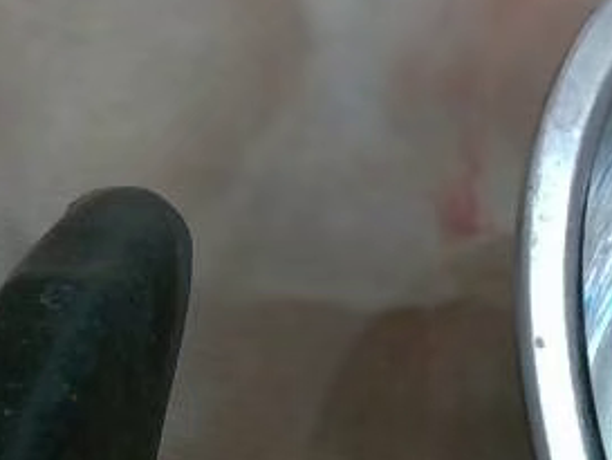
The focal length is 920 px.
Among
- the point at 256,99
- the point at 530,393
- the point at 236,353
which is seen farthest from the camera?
the point at 256,99

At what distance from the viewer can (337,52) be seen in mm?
158

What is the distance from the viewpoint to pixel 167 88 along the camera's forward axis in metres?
0.146

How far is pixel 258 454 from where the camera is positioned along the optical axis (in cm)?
12.1

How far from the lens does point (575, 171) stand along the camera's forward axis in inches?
3.67

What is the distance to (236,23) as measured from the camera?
0.156 m

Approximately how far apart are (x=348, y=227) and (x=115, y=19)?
52mm

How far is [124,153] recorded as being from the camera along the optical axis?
0.139 meters

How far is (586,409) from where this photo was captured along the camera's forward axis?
0.257 feet

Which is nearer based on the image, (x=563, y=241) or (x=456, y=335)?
(x=563, y=241)

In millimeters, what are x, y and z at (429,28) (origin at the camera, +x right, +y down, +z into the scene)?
(23, -37, 166)

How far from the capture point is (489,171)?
152 mm

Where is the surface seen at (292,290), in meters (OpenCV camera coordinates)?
(-0.002, 0.009, 0.133)

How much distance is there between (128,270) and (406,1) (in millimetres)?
103

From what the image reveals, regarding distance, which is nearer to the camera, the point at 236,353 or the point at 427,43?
the point at 236,353

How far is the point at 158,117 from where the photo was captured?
0.143 metres

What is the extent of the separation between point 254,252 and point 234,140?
0.79 inches

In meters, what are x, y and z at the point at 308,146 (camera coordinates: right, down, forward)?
(0.001, -0.013, 0.147)

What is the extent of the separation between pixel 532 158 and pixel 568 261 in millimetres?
13

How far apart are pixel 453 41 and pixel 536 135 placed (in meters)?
0.073

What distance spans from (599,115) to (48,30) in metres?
0.090

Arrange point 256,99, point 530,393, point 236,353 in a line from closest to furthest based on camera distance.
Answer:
1. point 530,393
2. point 236,353
3. point 256,99

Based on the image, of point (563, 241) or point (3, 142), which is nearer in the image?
point (563, 241)
